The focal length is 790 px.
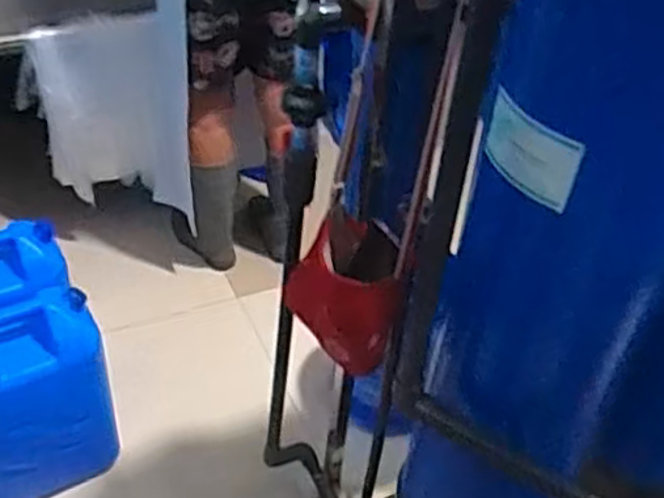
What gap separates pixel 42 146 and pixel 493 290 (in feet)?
4.29

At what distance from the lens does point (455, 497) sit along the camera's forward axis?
141.9 centimetres

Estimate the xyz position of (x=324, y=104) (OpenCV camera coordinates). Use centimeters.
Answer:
(-1.0, -18.9, 102.5)

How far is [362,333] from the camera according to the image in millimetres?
1103

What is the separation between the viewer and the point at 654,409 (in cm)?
132.1

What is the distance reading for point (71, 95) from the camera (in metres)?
1.81

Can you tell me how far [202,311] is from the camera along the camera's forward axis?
6.384 ft

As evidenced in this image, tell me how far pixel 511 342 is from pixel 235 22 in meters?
0.85

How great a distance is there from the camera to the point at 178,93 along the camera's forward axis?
180.7cm

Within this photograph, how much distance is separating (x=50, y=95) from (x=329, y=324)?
1.01 m

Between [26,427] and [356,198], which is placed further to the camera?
[26,427]

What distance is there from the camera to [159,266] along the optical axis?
2.08m

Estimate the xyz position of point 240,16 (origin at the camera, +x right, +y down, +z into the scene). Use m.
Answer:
(-0.175, -0.444, 1.509)

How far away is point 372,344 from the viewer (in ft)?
3.63

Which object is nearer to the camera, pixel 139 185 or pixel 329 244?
pixel 329 244

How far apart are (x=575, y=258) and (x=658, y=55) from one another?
0.866ft

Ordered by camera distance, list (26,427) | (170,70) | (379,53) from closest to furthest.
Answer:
1. (379,53)
2. (26,427)
3. (170,70)

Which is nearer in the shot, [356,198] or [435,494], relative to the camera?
[356,198]

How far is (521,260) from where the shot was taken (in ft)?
3.21

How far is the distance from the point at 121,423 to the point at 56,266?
0.40m

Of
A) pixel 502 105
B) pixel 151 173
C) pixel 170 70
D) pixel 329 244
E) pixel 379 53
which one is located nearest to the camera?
pixel 502 105

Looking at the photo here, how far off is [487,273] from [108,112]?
1165 mm

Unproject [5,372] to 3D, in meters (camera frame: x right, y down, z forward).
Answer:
(-0.538, 0.204, 1.328)
